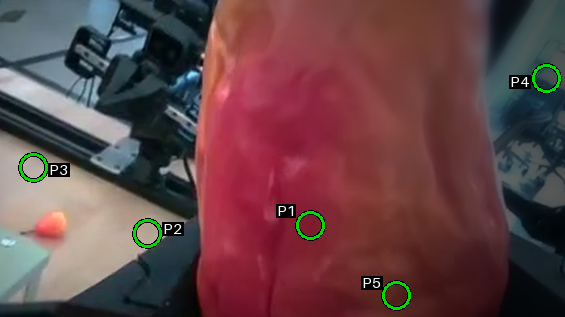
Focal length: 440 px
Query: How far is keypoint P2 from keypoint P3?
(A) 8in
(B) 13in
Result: A
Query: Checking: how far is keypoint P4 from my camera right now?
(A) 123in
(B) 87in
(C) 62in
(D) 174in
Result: D
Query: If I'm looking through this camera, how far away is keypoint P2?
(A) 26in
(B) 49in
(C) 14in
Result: A
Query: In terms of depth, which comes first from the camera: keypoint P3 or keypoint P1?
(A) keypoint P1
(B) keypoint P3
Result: A
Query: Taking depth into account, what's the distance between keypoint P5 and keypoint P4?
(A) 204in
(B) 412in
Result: A
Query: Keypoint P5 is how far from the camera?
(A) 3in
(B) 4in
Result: A
